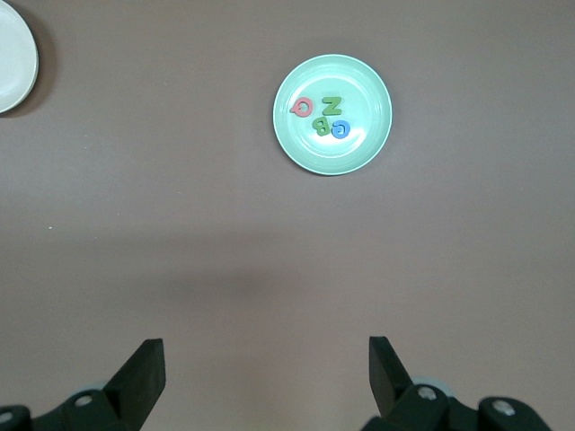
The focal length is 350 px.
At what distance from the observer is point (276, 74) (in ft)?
1.966

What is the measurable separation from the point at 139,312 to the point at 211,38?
511 millimetres

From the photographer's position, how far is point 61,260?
0.640 m

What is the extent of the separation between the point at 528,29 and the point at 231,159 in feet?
1.803

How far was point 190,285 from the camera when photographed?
2.088 ft

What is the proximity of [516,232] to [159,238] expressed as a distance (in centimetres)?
63.8

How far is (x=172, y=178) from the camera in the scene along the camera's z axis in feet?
2.034

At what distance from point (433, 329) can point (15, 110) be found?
0.851 m

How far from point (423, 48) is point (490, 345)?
1.777 ft

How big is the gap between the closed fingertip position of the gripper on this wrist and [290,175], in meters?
0.469

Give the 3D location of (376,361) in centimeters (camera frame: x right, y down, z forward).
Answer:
(3.3, 5.5, 13.2)

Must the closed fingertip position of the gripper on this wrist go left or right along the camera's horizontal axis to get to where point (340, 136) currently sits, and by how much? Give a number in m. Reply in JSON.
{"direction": "right", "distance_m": 0.098}

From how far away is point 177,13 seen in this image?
59.5 cm

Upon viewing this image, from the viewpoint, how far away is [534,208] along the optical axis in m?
0.606

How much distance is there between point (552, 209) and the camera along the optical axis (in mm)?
605

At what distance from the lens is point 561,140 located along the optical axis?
1.948 feet

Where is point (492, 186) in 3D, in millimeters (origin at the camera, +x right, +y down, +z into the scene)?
(356, -54, 604)

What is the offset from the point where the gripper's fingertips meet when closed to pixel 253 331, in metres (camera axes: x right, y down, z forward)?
(-0.055, 0.152, 0.477)

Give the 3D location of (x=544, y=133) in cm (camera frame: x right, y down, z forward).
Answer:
(43.9, -14.4, 59.4)

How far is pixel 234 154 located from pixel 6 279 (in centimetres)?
49.2

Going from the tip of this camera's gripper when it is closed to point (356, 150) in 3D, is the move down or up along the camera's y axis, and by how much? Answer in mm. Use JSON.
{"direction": "up", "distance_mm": 174}

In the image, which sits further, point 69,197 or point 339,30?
point 69,197

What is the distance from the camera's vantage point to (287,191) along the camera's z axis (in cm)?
61.6

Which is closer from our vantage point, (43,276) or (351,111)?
(351,111)
